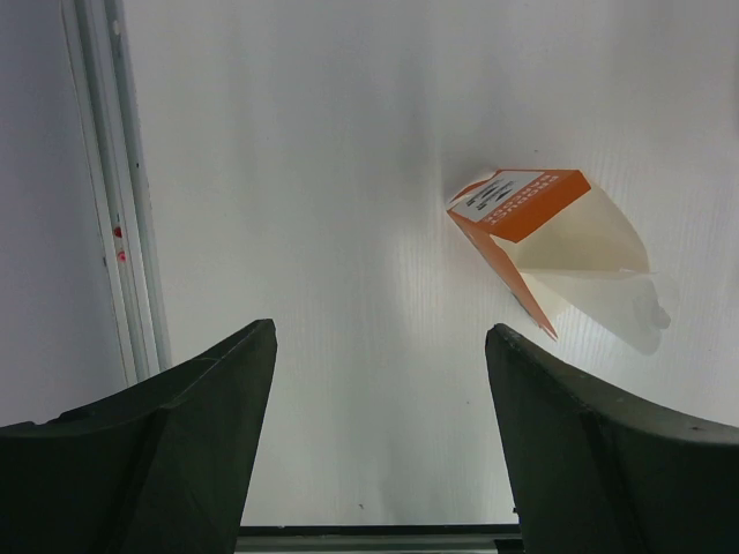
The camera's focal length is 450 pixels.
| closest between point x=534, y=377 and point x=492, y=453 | point x=534, y=377 |
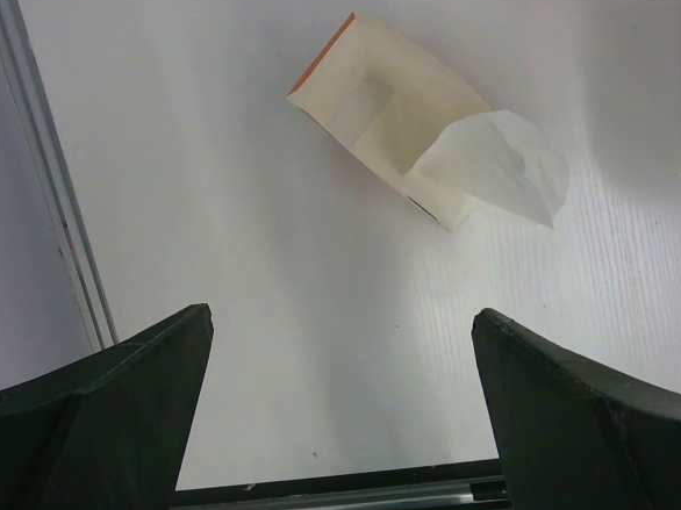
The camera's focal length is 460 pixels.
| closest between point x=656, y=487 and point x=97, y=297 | point x=656, y=487 |
